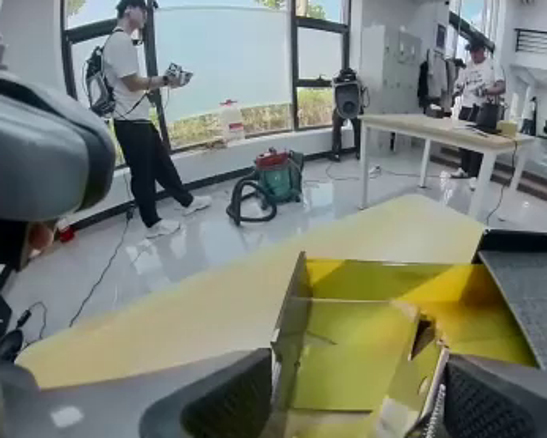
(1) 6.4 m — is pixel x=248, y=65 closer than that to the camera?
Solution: nope
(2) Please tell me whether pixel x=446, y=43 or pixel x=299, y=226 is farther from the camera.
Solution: pixel x=446, y=43
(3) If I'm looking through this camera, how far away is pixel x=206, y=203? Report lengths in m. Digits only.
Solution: 7.05
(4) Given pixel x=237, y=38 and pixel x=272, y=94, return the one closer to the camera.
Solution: pixel x=237, y=38
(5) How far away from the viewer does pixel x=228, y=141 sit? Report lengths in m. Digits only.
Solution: 8.79
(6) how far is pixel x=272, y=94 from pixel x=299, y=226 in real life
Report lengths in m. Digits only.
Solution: 6.36
